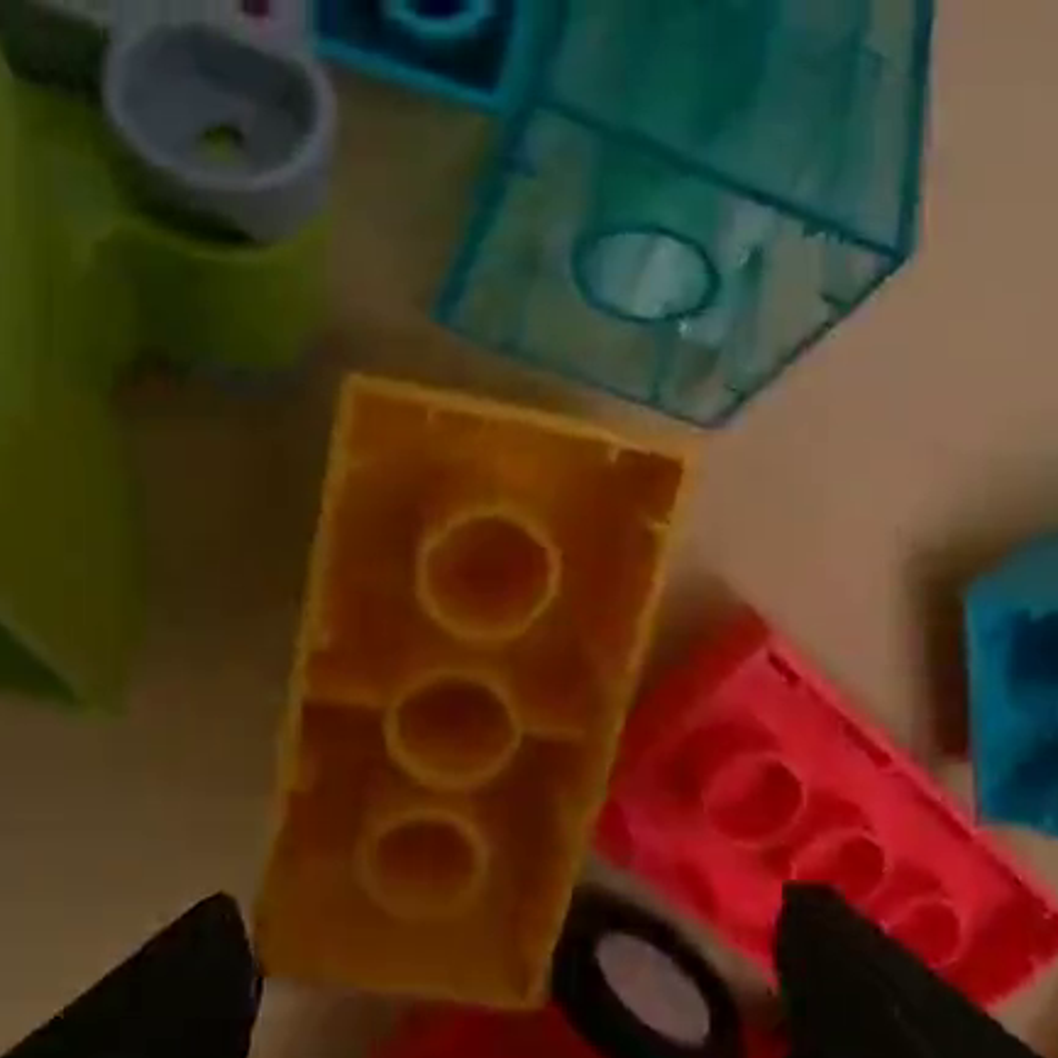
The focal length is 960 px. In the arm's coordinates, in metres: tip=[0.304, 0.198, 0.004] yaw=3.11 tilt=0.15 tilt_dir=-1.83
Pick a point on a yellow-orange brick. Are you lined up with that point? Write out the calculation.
Yellow-orange brick: pixel (458, 709)
Spot straight below the gripper: (517, 907)
Offset right in the image ≈ -0.006 m
Offset up in the image ≈ 0.022 m
Image right, in the arm's axes = (cos(yaw), sin(yaw)) = (cos(3.11), sin(3.11)) = (-1.000, 0.032)
Image up, in the arm's axes = (-sin(yaw), cos(yaw)) = (-0.032, -1.000)
Move = offset right × image right + offset up × image up = -0.006 × (-1.000, 0.032) + 0.022 × (-0.032, -1.000) = (0.005, -0.022) m
New position = tip + move = (0.304, 0.198) + (0.005, -0.022) = (0.309, 0.176) m
Distance to move = √(0.005² + (-0.022)²) = 0.023 m
Lined up (within 0.02 m)? 0.023 ≥ 0.02, so no
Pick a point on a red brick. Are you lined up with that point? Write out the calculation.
Red brick: pixel (812, 834)
Spot straight below the gripper: (517, 907)
Offset right in the image ≈ 0.036 m
Offset up in the image ≈ -0.001 m
Image right, in the arm's axes = (cos(yaw), sin(yaw)) = (cos(3.11), sin(3.11)) = (-1.000, 0.032)
Image up, in the arm's axes = (-sin(yaw), cos(yaw)) = (-0.032, -1.000)
Move = offset right × image right + offset up × image up = 0.036 × (-1.000, 0.032) + (-0.001) × (-0.032, -1.000) = (-0.036, 0.002) m
New position = tip + move = (0.304, 0.198) + (-0.036, 0.002) = (0.268, 0.200) m
Distance to move = √((-0.036)² + 0.002²) = 0.036 m
Lined up (within 0.02 m)? 0.036 ≥ 0.02, so no
